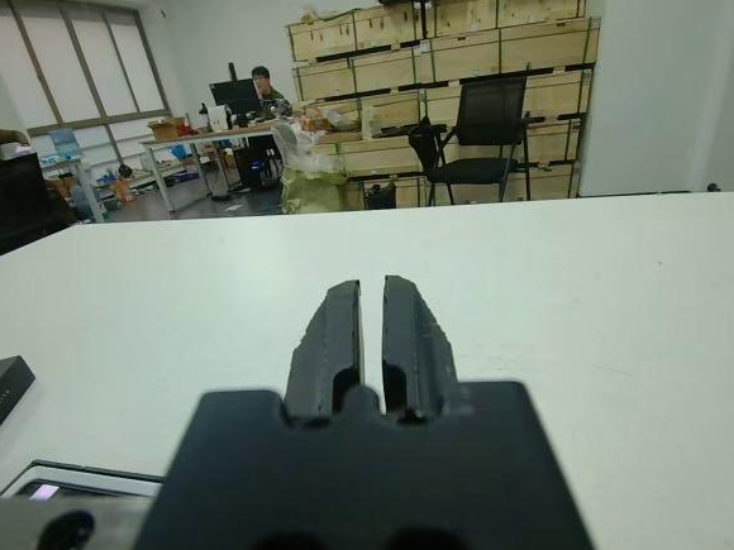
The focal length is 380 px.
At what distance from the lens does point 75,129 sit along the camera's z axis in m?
4.386

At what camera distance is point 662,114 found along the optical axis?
2144 millimetres

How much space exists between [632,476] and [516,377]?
0.281 ft

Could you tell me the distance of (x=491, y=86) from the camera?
2274mm

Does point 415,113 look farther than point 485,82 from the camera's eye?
Yes

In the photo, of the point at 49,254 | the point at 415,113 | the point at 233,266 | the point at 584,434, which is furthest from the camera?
the point at 415,113

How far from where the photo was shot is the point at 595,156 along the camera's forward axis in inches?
93.32

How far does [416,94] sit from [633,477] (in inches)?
117.82

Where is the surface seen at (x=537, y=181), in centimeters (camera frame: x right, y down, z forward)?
(117.3, -64.3, 262.4)

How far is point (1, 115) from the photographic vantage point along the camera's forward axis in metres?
3.479

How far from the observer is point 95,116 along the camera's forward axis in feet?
15.100

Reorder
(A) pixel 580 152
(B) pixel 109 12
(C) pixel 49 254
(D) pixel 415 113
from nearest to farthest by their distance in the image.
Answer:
(C) pixel 49 254 → (A) pixel 580 152 → (D) pixel 415 113 → (B) pixel 109 12

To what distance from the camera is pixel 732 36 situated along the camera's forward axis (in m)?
1.871

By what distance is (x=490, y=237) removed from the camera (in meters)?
0.483

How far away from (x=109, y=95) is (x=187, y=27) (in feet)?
4.167

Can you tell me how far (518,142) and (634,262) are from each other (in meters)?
2.125

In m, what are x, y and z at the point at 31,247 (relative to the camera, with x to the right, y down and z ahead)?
(-0.657, -0.054, 0.739)

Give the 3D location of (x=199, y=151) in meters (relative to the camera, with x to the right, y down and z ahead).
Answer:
(-1.868, -1.376, 4.320)

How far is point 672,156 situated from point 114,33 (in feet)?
19.724

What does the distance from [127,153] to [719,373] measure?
19.391 feet

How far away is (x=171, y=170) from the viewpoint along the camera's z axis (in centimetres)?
433.7

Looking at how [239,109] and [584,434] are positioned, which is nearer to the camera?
[584,434]
